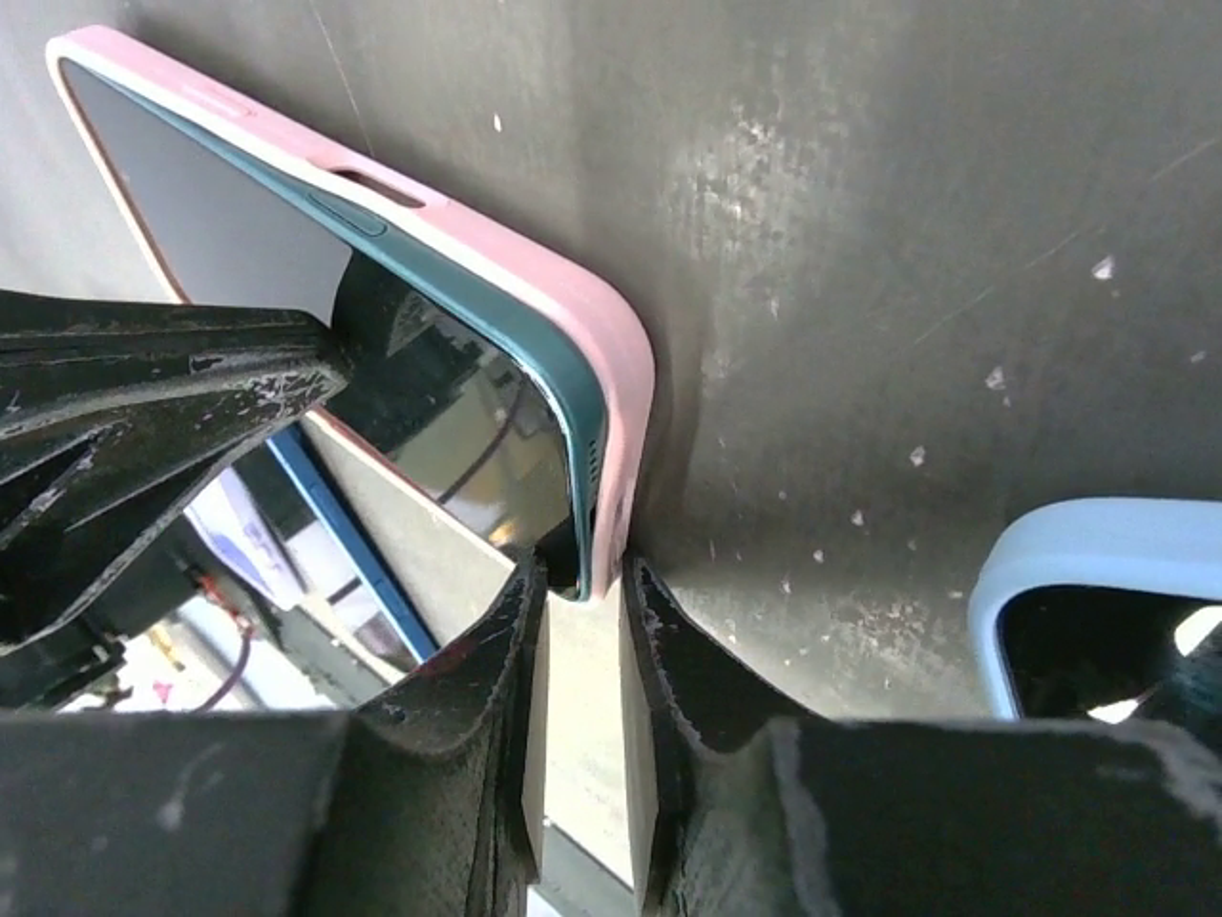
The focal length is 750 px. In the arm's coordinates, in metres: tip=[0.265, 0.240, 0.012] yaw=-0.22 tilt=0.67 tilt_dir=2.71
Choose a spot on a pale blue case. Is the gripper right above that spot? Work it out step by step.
Pale blue case: pixel (1089, 545)
Where the gripper would land: (592, 566)
Error right in the image ≈ 0.069 m
Error up in the image ≈ 0.063 m
Image right, in the arm's axes = (cos(yaw), sin(yaw)) = (cos(-0.22), sin(-0.22)) = (0.976, -0.218)
Image up, in the arm's axes = (-sin(yaw), cos(yaw)) = (0.218, 0.976)
Move = error right * image right + error up * image up = 0.069 * (0.976, -0.218) + 0.063 * (0.218, 0.976) = (0.081, 0.046) m
Target = tip + move = (0.265, 0.240) + (0.081, 0.046) = (0.346, 0.286) m
Length of the move = sqrt(0.081^2 + 0.046^2) = 0.093 m
Lined up (within 0.02 m)? 0.093 >= 0.02, so no
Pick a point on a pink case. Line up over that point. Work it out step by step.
Pink case: pixel (501, 255)
Where the gripper would land: (592, 566)
Error right in the image ≈ -0.012 m
Error up in the image ≈ 0.065 m
Image right, in the arm's axes = (cos(yaw), sin(yaw)) = (cos(-0.22), sin(-0.22)) = (0.976, -0.218)
Image up, in the arm's axes = (-sin(yaw), cos(yaw)) = (0.218, 0.976)
Move = error right * image right + error up * image up = -0.012 * (0.976, -0.218) + 0.065 * (0.218, 0.976) = (0.002, 0.066) m
Target = tip + move = (0.265, 0.240) + (0.002, 0.066) = (0.267, 0.306) m
Length of the move = sqrt(0.002^2 + 0.066^2) = 0.066 m
Lined up before moving (within 0.02 m)? 0.066 >= 0.02, so no
